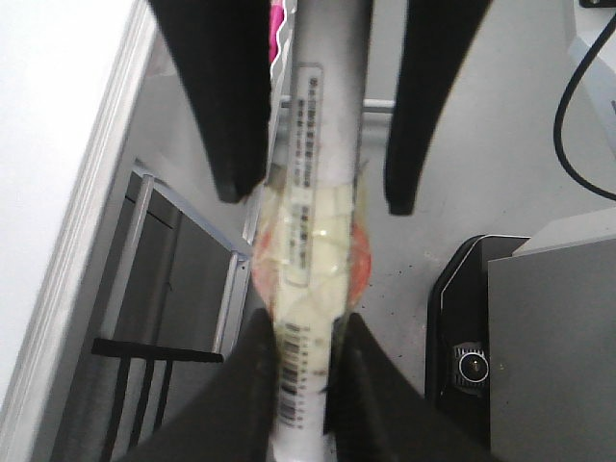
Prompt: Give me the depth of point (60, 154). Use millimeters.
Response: 260 mm

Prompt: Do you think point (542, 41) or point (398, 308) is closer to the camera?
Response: point (398, 308)

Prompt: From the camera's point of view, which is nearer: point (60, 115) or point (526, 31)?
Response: point (60, 115)

